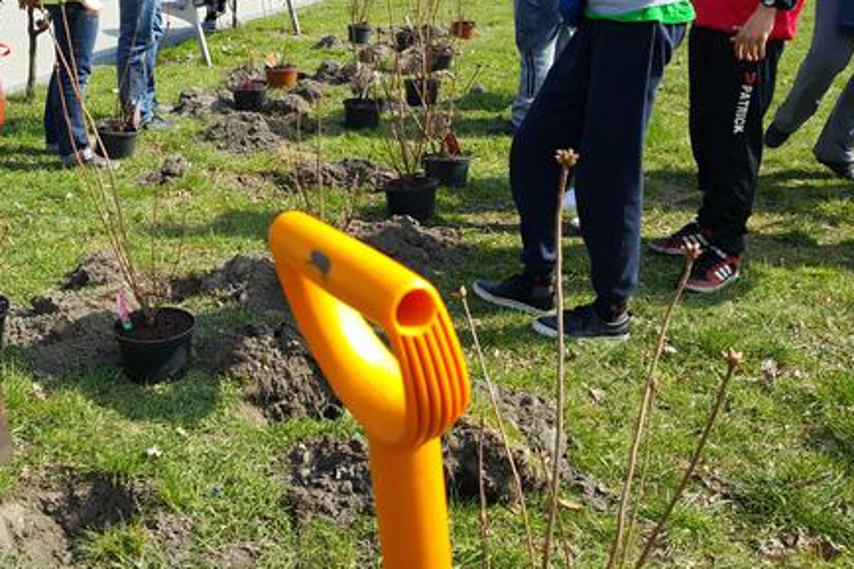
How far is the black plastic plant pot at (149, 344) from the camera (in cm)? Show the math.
Opposite edges: (113, 330), (194, 330)
Real size ~ 26.3 cm
Size in pixels = 194 - 113 = 81 px
Focal length ~ 950 px
Distance = focal length * real size / size in pixels = 950 * 26.3 / 81 = 308.5 cm
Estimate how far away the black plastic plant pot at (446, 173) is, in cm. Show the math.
Opposite edges: (423, 171), (469, 171)
Real size ~ 24.8 cm
Size in pixels = 469 - 423 = 46 px
Distance = focal length * real size / size in pixels = 950 * 24.8 / 46 = 512.2 cm
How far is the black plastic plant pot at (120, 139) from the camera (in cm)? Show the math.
Opposite edges: (97, 133), (138, 133)
Real size ~ 23.8 cm
Size in pixels = 138 - 97 = 41 px
Distance = focal length * real size / size in pixels = 950 * 23.8 / 41 = 551.5 cm
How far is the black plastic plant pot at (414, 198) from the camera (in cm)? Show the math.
Opposite edges: (385, 197), (436, 197)
Real size ~ 25.1 cm
Size in pixels = 436 - 385 = 51 px
Distance = focal length * real size / size in pixels = 950 * 25.1 / 51 = 467.5 cm
